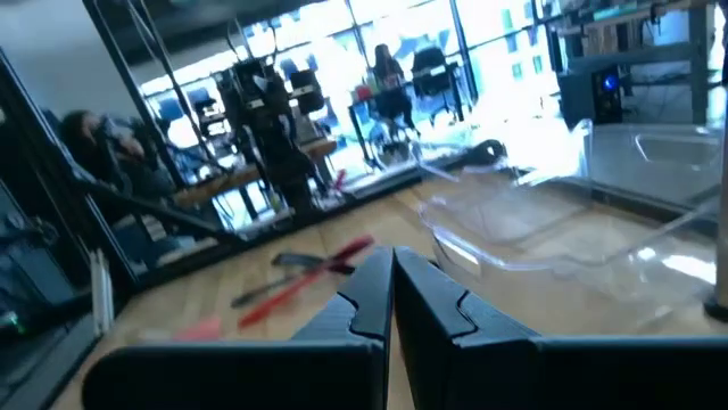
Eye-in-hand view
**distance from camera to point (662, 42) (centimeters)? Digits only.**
283.1

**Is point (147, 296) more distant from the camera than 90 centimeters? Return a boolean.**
false

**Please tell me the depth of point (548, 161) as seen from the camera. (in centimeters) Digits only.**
54.7

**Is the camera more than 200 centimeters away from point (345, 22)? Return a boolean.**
true

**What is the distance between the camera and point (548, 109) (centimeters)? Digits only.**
393.8

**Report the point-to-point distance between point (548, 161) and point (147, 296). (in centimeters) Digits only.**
72.3

